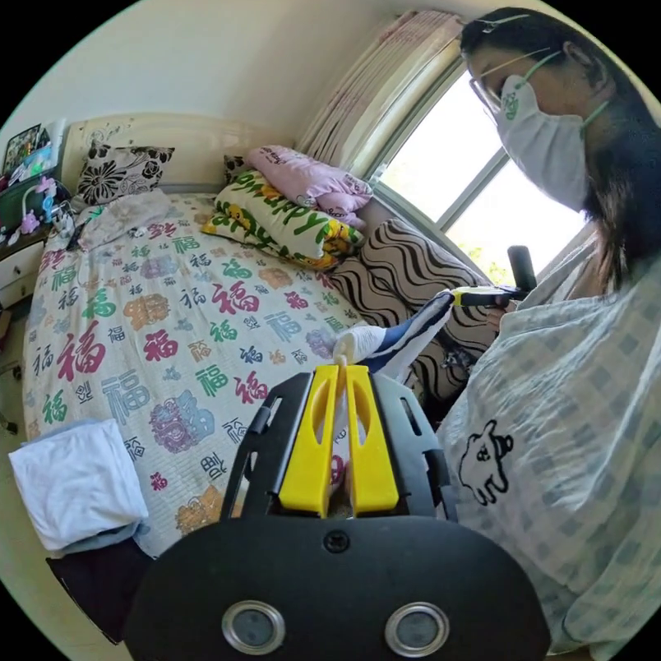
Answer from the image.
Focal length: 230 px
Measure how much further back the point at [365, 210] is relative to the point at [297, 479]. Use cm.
120.5
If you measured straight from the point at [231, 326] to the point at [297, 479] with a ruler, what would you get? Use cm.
76.0
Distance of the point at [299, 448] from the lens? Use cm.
7.2
